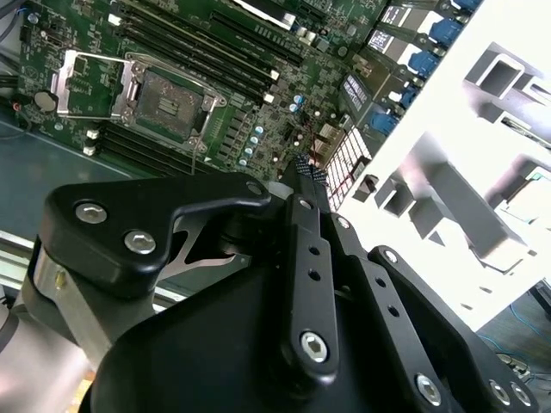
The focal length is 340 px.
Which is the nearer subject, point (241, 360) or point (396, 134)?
point (241, 360)

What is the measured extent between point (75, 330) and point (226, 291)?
0.109 ft

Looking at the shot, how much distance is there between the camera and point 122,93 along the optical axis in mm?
327

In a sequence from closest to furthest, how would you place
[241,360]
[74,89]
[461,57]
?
[241,360] → [461,57] → [74,89]

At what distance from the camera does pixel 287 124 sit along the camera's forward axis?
347 millimetres

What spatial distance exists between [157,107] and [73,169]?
0.107 m

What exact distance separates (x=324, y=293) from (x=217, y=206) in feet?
0.133

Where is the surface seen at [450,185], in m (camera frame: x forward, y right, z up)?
(0.360, 0.187, 0.021)

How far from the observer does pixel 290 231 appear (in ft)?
0.330

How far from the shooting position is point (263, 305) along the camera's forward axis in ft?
0.250

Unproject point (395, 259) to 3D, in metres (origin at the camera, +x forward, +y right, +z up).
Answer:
(0.114, 0.041, -0.018)

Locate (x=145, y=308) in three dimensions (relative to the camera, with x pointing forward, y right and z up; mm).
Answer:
(72, -27, -22)

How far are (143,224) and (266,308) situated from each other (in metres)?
0.034

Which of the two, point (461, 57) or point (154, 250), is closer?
point (154, 250)

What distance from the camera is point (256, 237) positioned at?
11.3cm

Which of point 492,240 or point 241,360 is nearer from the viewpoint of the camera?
point 241,360

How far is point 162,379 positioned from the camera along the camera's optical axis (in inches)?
2.07

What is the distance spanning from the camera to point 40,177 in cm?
31.4

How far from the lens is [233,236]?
111mm

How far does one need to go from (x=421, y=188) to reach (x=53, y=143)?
41.4cm

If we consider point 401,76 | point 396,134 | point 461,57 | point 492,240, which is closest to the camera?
point 461,57

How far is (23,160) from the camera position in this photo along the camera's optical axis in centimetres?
32.2

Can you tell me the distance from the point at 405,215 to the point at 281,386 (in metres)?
0.397
